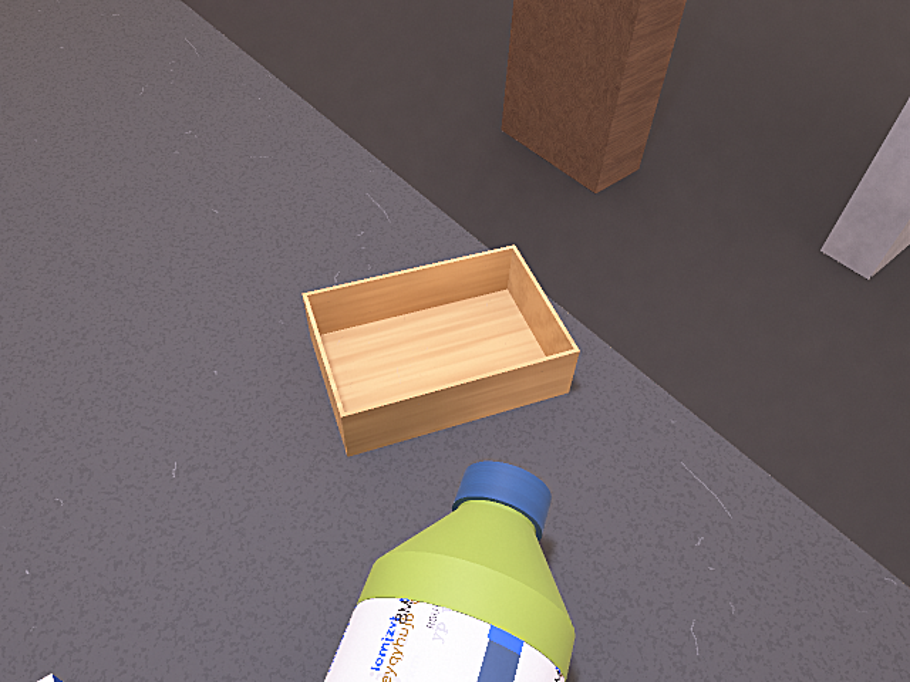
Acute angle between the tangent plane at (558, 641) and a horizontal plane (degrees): 57
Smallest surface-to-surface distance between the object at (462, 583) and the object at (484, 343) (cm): 3.8
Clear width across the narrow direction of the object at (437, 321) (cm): 6.1
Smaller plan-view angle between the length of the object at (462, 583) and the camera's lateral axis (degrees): 72
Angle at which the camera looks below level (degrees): 50
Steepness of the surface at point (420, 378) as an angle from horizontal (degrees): 0
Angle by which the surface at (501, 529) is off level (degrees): 35
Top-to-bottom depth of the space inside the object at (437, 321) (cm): 2.6
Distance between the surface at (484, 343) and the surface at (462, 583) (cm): 14.5
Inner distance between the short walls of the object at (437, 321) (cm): 9.2
